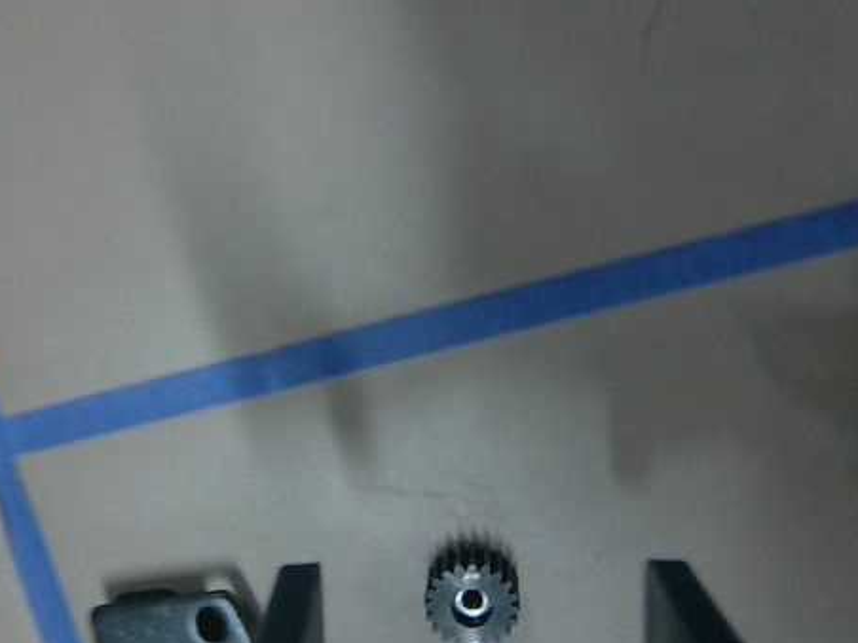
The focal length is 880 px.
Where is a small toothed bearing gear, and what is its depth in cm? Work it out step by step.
Position in the image: (473, 602)
Edge pixels: (426, 596), (519, 596)
Apparent span = 519 − 426 = 93 px
Actual span ≈ 2.1 cm
Depth = focal length × actual span / apparent span = 880 × 2.1 / 93 = 19.9 cm
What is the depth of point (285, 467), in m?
0.204
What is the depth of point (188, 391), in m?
0.203
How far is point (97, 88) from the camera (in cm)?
19.3
